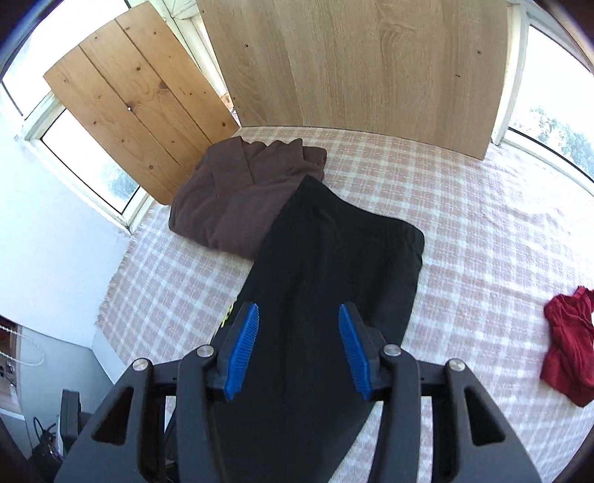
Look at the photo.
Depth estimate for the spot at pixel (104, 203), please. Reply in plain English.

Depth: 376 millimetres.

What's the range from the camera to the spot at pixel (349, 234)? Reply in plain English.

Looks like 262 millimetres.

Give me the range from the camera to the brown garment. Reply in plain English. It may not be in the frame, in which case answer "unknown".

About 298 millimetres from the camera.

